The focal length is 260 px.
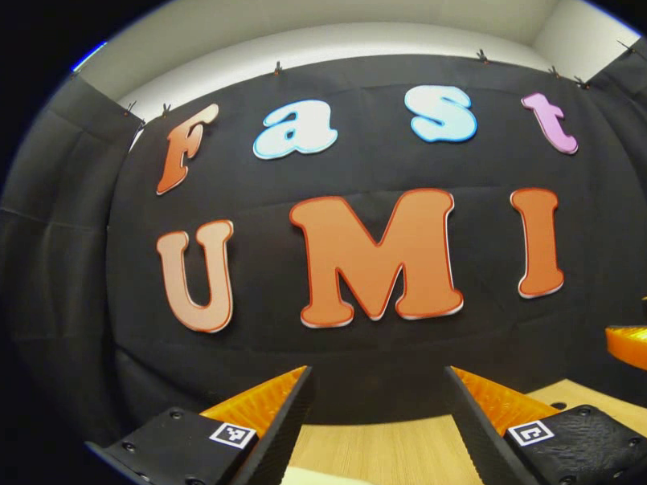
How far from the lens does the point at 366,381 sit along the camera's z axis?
0.518m

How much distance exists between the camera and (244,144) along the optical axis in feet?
1.941

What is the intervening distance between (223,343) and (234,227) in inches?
13.21

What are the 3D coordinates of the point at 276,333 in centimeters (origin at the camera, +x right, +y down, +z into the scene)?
(-11.9, 23.8, 56.4)

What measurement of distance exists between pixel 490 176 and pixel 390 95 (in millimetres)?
329

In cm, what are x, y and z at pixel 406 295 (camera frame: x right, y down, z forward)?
(16.6, 12.4, 49.2)

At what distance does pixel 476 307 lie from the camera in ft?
1.541

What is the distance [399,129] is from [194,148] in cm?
56.4

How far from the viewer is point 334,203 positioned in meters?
0.529

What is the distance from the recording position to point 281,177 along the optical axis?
0.560 metres

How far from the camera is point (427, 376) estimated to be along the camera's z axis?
489 mm

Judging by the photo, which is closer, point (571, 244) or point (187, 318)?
point (571, 244)

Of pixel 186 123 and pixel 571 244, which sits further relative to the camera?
pixel 186 123

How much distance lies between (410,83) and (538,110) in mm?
353

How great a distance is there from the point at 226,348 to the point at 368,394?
0.387 meters

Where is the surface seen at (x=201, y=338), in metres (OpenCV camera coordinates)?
(-0.351, 0.284, 0.609)

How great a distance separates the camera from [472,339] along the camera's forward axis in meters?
0.468

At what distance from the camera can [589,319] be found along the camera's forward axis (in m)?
0.351

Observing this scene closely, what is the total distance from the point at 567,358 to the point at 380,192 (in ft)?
2.245

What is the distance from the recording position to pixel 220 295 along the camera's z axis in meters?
0.581
